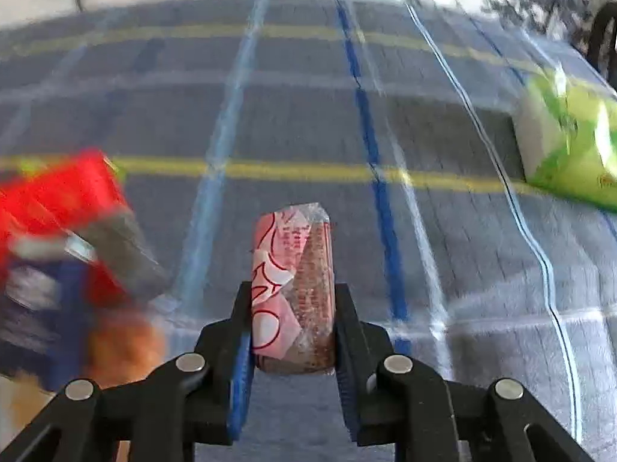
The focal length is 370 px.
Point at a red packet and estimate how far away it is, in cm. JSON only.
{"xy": [294, 298], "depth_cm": 9.9}
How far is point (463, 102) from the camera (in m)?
0.31
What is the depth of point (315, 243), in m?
0.11
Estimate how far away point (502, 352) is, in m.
0.16
